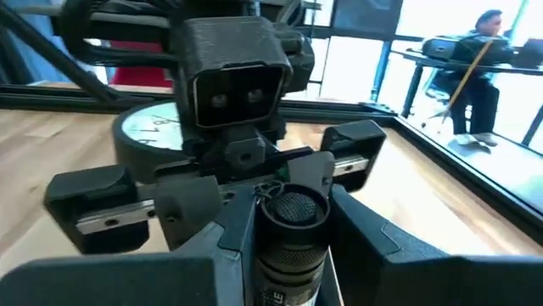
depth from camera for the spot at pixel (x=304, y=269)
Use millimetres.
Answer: 86 millimeters
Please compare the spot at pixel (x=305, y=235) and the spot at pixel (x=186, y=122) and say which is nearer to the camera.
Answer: the spot at pixel (x=305, y=235)
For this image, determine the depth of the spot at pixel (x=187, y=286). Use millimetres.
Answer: 37 millimeters
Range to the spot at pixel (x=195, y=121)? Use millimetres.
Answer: 138 millimeters
